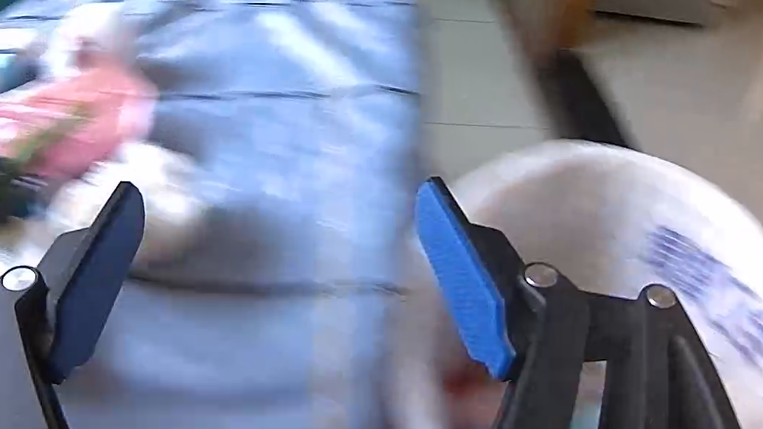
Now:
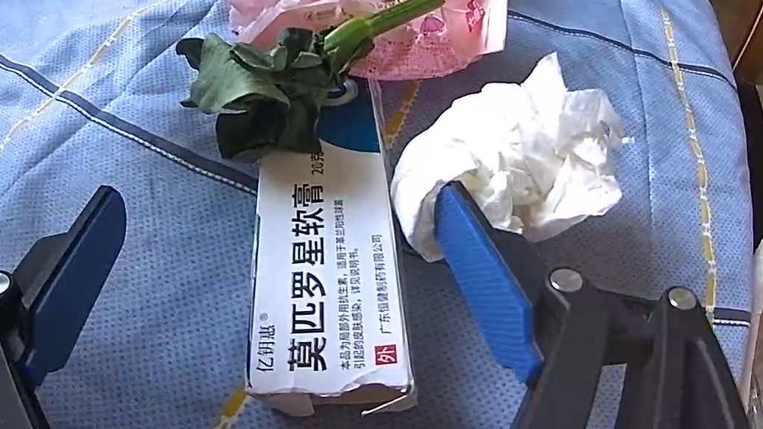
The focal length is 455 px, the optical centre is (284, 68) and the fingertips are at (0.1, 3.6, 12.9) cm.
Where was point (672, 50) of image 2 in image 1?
[333, 82]
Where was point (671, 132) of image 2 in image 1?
[307, 154]
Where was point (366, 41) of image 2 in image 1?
[35, 155]
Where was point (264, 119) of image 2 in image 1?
out of view
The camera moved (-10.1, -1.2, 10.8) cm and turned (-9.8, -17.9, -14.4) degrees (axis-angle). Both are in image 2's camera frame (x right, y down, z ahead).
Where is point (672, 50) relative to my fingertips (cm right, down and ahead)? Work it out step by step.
In image 1: (333, 82)
Lens distortion: too large to triangulate
Estimated depth: about 21.0 cm
Right of the camera: about 24.7 cm
Down from the camera: about -1.2 cm
Offset = (right, down, depth) - fingertips = (24.7, -1.2, 21.0) - (0.1, 3.6, 12.9) = (24.6, -4.8, 8.1) cm
Between the fingers? no
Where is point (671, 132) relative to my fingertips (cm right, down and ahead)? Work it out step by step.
In image 1: (307, 154)
Lens distortion: too large to triangulate
Estimated depth: about 16.5 cm
Right of the camera: about 19.5 cm
Down from the camera: about 3.2 cm
Offset = (right, down, depth) - fingertips = (19.5, 3.2, 16.5) - (0.1, 3.6, 12.9) = (19.4, -0.4, 3.6) cm
Between the fingers? no
